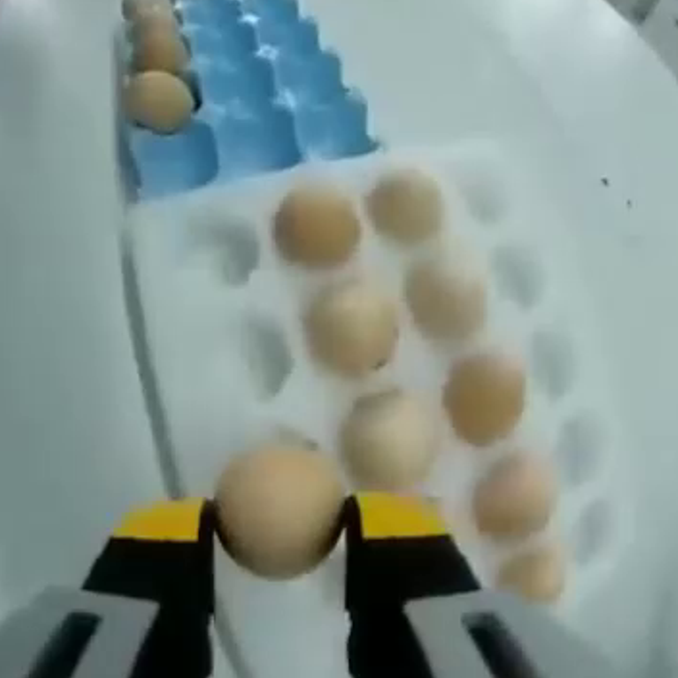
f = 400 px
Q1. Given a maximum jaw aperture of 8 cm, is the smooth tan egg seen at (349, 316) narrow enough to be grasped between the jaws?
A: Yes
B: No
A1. A: Yes

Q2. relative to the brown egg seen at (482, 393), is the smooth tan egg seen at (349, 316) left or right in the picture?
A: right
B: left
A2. B: left

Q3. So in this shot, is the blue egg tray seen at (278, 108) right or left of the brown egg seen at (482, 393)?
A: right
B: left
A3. B: left

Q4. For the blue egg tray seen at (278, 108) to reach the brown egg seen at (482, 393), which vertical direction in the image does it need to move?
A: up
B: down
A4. B: down

